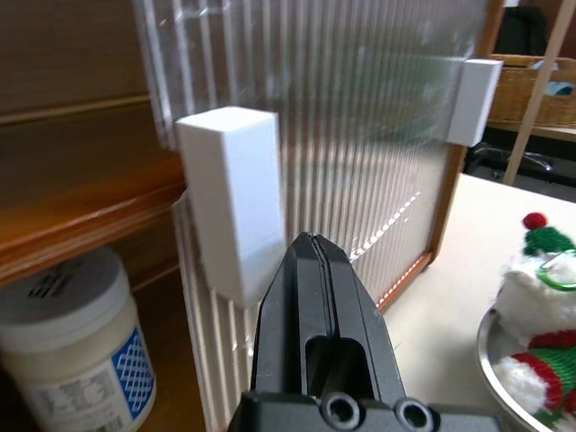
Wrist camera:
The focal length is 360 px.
Operator: Camera-to-metal dish at column 488, row 357 range in mm?
Robot: ~226 millimetres.
Operator: Of the two, the spot at column 246, row 264 and the spot at column 227, row 390, which is closest to the camera?
Robot: The spot at column 246, row 264.
Operator: Say the depth of the spot at column 325, row 52. Report lengths in mm.
Robot: ~131 millimetres.
Operator: what is distance of the spot at column 404, row 78 to the camera
Report lengths in mm.
Robot: ~183 millimetres.
Operator: Is the spot at column 53, row 314 at less than 98 millimetres from the camera?
Robot: No.
